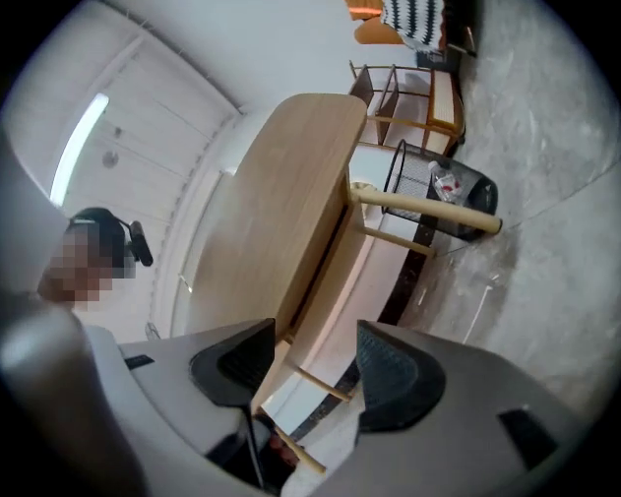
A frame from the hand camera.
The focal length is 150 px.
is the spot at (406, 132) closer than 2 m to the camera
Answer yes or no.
Yes
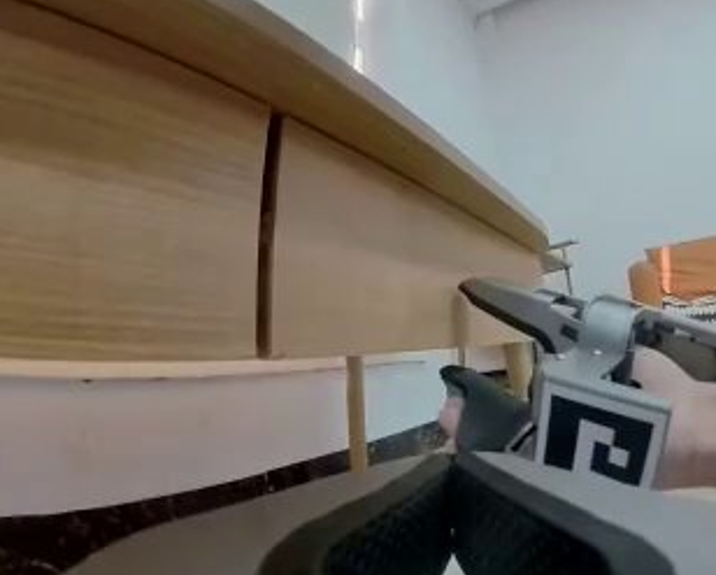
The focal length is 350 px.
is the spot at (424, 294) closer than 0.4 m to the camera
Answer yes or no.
Yes
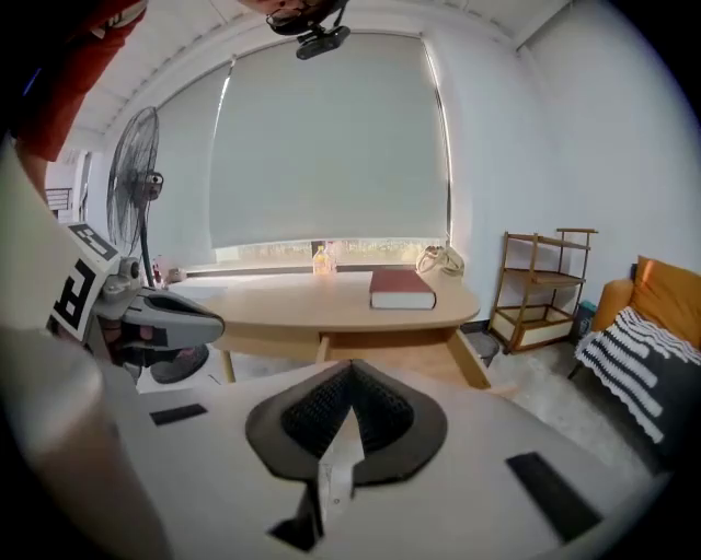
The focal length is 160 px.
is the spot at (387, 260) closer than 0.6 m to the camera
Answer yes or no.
No
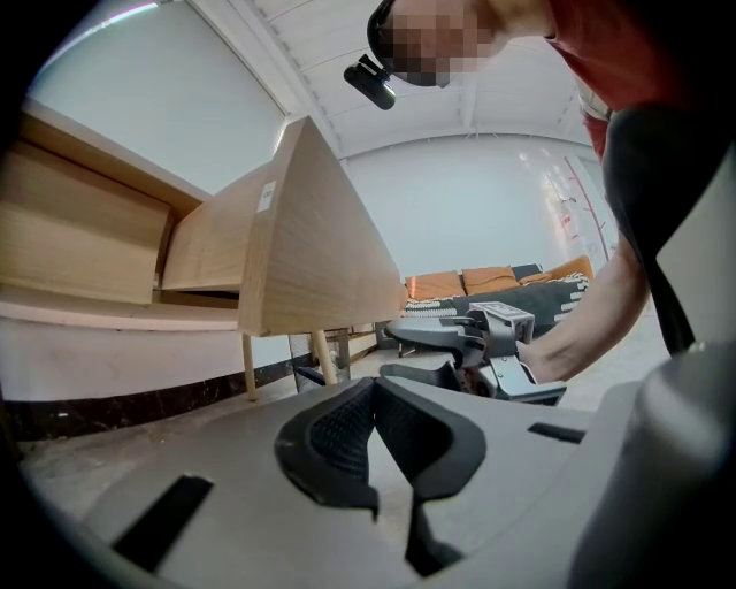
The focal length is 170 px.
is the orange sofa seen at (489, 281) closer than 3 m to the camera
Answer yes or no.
Yes
